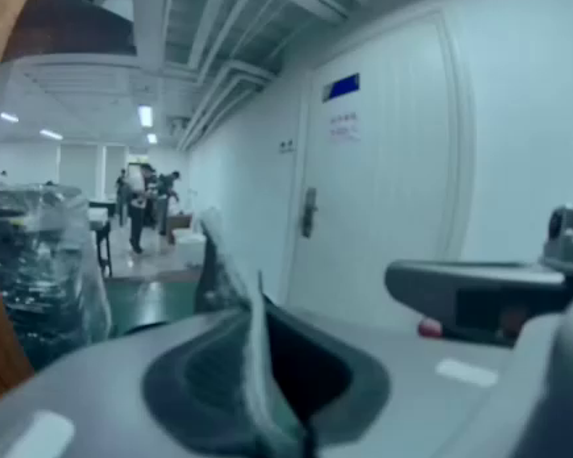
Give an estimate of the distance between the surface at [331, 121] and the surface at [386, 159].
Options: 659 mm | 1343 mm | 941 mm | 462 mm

462 mm

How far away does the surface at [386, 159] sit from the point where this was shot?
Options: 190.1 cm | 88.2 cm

88.2 cm

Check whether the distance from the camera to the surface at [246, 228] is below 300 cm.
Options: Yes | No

Yes

